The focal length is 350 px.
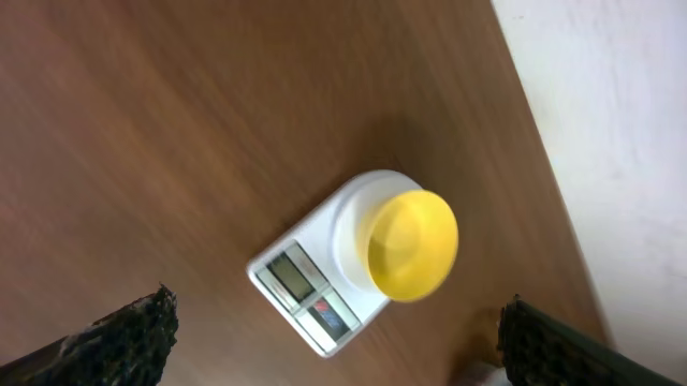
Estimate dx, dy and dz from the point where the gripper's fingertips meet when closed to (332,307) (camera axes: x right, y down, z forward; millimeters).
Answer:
(-13, 98, 310)

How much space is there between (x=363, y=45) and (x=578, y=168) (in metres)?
0.406

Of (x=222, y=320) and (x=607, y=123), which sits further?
(x=607, y=123)

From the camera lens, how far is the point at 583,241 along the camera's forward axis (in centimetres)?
64.9

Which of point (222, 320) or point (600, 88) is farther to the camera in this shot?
point (600, 88)

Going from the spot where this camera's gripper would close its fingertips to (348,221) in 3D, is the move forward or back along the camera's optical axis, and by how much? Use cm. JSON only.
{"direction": "forward", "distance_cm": 28.8}

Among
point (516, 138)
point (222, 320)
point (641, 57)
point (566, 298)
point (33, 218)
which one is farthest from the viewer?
point (566, 298)

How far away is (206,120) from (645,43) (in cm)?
48.5

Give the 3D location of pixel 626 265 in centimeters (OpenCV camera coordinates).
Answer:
(49.6, 12.6, 60.7)

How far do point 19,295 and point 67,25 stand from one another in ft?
0.751

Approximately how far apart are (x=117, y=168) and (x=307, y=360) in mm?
298

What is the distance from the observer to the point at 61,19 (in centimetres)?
28.1

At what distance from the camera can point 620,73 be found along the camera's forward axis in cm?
42.5

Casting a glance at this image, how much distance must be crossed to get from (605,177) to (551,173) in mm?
84

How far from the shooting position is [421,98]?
17.89 inches

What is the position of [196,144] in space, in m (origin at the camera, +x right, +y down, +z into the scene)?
(-0.143, -0.048, 0.338)

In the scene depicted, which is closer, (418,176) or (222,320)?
(222,320)

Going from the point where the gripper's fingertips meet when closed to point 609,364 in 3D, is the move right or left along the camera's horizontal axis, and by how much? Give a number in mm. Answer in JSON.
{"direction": "right", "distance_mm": 49}

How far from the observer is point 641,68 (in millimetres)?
405

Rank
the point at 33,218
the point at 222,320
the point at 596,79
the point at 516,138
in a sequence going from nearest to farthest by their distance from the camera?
the point at 33,218, the point at 222,320, the point at 596,79, the point at 516,138

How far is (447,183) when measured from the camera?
49.2cm

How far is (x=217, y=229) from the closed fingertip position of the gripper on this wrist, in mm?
291

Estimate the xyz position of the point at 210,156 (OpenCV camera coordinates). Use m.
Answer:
(-0.132, -0.037, 0.345)

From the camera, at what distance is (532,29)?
0.469m

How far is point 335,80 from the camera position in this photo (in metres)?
0.397

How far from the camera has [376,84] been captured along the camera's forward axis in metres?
0.421

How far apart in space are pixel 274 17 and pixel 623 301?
0.790m
